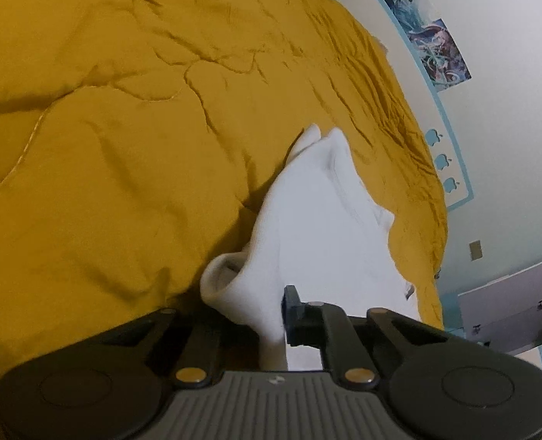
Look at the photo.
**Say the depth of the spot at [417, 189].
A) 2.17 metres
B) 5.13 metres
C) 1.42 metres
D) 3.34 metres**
C) 1.42 metres

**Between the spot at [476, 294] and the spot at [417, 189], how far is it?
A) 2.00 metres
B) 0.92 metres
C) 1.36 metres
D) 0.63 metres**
B) 0.92 metres

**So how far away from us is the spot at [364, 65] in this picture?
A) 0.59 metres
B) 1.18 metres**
B) 1.18 metres

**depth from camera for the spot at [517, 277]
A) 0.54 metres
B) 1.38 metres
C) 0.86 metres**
B) 1.38 metres

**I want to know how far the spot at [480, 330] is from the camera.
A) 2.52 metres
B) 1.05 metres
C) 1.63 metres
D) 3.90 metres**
C) 1.63 metres

